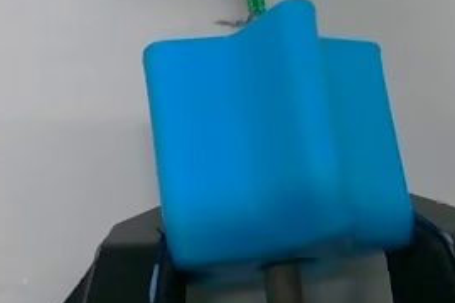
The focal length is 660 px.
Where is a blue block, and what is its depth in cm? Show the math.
Location: (275, 135)
Opposite edges: (257, 19), (294, 257)
Size in pixels = sqrt((294 - 257)**2 + (257 - 19)**2) = 241 px
Real size ~ 2.9 cm
Distance from the camera = focal length * real size / size in pixels = 660 * 2.9 / 241 = 7.9 cm
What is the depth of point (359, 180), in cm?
7.9
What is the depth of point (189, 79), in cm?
8.2
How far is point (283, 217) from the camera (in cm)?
7.4
